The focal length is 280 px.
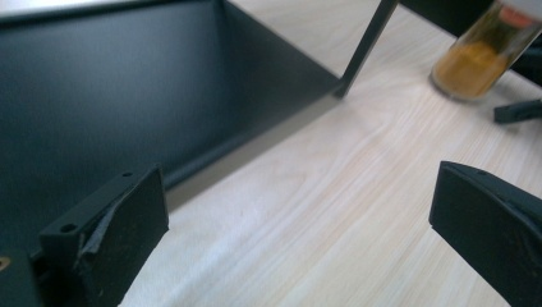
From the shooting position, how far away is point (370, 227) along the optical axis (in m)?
0.180

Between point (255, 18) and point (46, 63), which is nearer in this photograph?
point (46, 63)

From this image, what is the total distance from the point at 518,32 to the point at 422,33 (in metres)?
0.176

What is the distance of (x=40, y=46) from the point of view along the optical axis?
205 millimetres

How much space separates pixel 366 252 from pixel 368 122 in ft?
0.393

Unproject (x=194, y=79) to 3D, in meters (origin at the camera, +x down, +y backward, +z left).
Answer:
(-0.058, -0.219, 0.060)

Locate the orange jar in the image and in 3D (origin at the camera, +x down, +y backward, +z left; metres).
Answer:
(477,60), at (-0.091, -0.268, -0.201)

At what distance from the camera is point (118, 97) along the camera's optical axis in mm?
191

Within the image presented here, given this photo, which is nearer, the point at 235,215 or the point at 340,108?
the point at 235,215

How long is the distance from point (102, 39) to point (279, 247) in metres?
0.216

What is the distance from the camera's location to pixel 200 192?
171 millimetres

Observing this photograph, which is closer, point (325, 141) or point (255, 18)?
point (325, 141)

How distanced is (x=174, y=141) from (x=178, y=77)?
0.065 metres

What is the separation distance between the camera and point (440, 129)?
25.8cm

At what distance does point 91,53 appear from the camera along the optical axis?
0.213 meters

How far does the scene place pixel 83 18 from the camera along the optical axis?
0.777 ft

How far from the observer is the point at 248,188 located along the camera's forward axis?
0.180 metres

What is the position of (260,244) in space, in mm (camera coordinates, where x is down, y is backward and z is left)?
(52, -159, 6)
